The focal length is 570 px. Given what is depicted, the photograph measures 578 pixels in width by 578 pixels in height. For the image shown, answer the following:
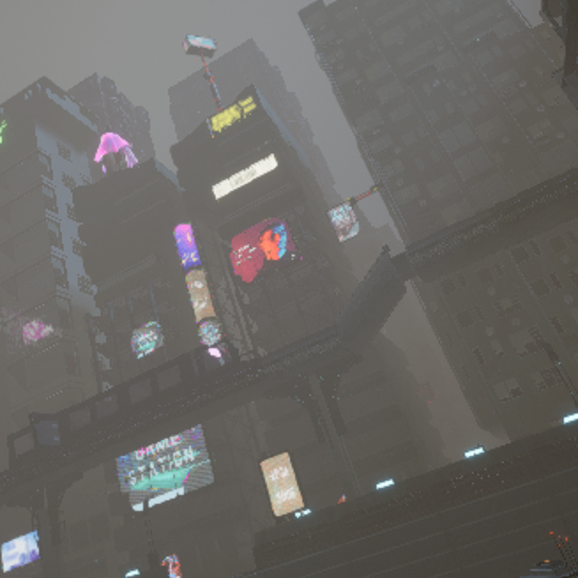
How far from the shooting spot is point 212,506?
50713mm

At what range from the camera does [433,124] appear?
168ft

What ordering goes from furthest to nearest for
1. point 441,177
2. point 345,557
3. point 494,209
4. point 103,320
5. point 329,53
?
point 103,320
point 329,53
point 441,177
point 494,209
point 345,557

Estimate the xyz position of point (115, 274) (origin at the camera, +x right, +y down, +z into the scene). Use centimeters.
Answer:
(-1982, -190, 6315)

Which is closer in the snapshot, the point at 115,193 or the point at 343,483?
the point at 343,483

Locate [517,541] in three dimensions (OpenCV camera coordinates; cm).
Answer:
(1199, 1320, 3260)

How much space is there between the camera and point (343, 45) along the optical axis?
5709cm

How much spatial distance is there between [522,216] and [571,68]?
9991 mm

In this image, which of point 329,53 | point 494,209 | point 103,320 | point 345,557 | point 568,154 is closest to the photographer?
point 345,557

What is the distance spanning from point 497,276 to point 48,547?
4259 cm

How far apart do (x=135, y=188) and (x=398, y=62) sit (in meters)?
32.6

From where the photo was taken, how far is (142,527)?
5266 cm

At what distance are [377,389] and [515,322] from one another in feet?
39.5

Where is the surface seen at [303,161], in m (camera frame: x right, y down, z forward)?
(1.59, -16.36, 70.20)

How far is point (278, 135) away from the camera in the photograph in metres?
61.2

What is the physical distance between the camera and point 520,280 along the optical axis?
45.2m

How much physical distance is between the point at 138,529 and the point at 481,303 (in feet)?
118

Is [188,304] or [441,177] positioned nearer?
[441,177]

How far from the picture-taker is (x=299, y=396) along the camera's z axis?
42.8 meters

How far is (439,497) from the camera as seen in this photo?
114 ft

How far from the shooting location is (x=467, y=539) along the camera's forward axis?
33.5m

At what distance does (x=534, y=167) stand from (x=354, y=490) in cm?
3020

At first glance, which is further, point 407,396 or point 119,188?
point 119,188
